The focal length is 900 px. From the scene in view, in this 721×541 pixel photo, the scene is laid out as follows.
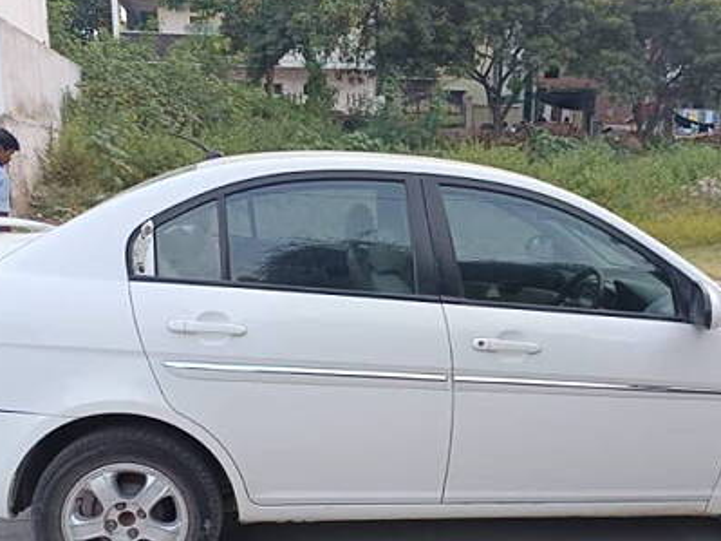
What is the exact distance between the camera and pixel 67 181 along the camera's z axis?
14.3m

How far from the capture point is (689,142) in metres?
27.5

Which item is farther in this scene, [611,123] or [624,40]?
[611,123]

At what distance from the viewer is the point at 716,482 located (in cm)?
344

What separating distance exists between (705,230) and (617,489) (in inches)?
496

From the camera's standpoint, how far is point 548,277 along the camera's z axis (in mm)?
3407

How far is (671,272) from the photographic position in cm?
338

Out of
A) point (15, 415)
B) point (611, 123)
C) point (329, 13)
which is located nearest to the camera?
point (15, 415)

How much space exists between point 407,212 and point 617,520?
1846mm

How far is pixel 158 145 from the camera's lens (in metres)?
16.4

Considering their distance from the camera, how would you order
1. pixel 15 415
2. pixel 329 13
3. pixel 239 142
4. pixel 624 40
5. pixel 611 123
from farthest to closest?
1. pixel 611 123
2. pixel 624 40
3. pixel 329 13
4. pixel 239 142
5. pixel 15 415

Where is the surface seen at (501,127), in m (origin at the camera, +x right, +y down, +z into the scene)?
(4.54, -4.58, 28.84)

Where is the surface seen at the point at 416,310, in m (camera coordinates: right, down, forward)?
(0.20, 0.14, 3.25)

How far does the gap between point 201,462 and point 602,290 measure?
164 cm

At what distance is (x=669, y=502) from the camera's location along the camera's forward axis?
3446mm

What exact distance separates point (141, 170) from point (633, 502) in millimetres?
13223

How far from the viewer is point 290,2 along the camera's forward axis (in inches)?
943

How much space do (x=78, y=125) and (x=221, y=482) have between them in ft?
45.6

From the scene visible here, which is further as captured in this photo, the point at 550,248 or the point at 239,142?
the point at 239,142

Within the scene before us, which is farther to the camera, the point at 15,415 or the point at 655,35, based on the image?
the point at 655,35

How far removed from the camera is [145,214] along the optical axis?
332cm

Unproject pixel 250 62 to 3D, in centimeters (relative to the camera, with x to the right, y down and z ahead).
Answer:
(-299, -569, 2541)

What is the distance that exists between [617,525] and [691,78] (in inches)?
1108
